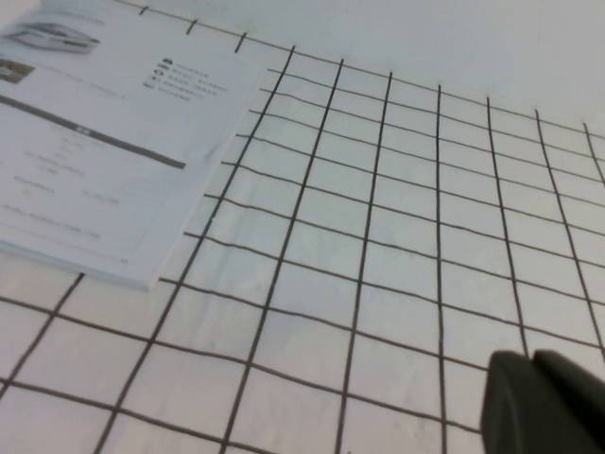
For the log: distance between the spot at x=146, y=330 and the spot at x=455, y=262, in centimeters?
19.9 cm.
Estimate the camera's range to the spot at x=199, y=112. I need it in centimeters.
43.2 cm.
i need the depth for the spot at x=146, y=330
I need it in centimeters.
28.3 cm.
